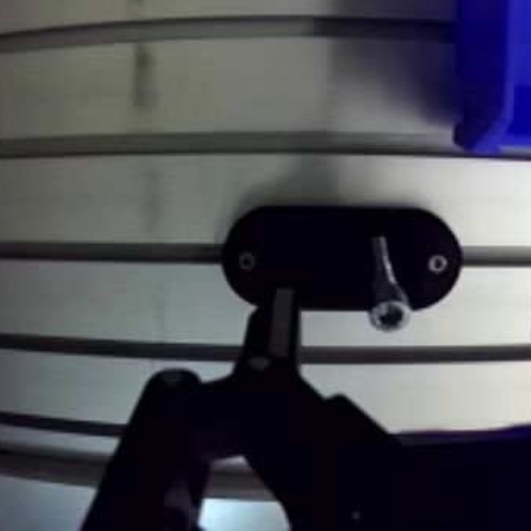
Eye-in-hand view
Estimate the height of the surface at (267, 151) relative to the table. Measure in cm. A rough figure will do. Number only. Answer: 0
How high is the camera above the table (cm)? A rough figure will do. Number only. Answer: 25
